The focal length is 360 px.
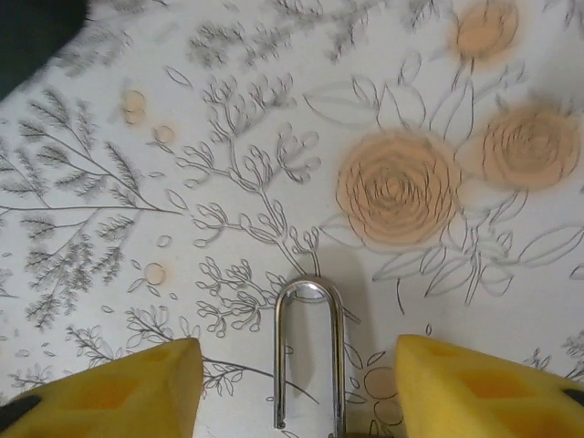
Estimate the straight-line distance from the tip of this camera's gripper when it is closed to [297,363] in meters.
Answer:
0.037

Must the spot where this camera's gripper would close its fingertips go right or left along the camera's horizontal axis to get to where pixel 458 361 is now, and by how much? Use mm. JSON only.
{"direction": "right", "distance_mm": 33}

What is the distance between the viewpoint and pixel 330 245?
124 mm

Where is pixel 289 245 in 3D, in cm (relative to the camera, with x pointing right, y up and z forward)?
(-0.2, -1.0, 12.7)

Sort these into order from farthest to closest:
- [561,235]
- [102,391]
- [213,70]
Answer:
[213,70], [561,235], [102,391]

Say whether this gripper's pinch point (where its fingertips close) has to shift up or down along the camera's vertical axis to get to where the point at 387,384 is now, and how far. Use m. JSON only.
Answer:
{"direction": "down", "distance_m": 0.020}

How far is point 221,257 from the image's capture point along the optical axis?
0.134m

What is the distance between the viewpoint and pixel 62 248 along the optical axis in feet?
0.500

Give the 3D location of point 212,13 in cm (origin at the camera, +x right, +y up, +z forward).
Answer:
(-3.1, 7.8, 13.4)

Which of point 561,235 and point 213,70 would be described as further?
point 213,70

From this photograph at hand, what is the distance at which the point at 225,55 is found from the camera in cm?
13.2

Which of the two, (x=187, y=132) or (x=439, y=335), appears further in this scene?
(x=187, y=132)

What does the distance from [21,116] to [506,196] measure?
19.7cm

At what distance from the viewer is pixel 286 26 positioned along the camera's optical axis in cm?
12.7

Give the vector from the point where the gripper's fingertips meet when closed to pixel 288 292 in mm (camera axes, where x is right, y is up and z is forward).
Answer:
(-3, 9, 34)

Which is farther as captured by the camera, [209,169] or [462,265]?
[209,169]

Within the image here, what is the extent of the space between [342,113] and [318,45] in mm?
26

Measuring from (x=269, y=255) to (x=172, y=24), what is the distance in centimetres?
9.8

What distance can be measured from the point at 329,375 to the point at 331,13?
126 mm

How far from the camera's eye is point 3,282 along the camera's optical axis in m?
0.161

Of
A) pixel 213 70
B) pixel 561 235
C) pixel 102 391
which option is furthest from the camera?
pixel 213 70

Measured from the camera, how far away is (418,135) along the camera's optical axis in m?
0.116

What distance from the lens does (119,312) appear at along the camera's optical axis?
145mm

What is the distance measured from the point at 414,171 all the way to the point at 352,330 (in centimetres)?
5.8

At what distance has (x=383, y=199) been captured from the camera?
4.68 inches

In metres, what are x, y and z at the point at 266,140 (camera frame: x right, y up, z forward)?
(-0.010, 0.028, 0.129)

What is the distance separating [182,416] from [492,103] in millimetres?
123
